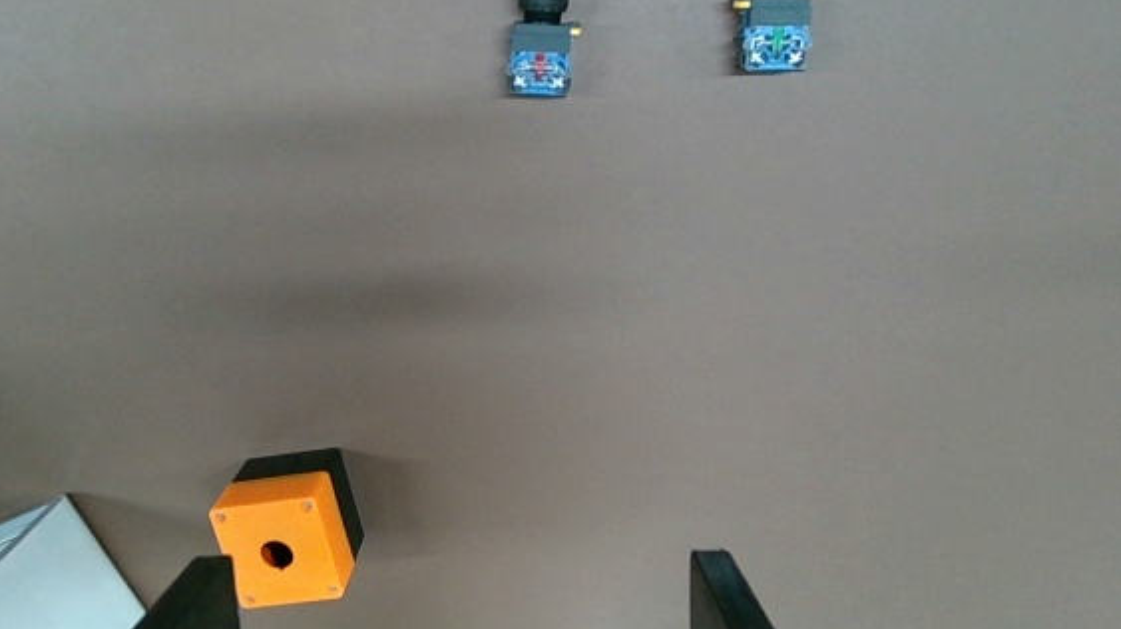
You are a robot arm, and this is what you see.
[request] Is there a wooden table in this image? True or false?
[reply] false
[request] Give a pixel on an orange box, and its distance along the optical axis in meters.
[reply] [281, 534], 0.493 m
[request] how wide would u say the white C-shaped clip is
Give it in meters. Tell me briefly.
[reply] I'd need a view that shows the white C-shaped clip, and this one doesn't.
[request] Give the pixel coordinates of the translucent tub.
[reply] I can't find the translucent tub in this picture.
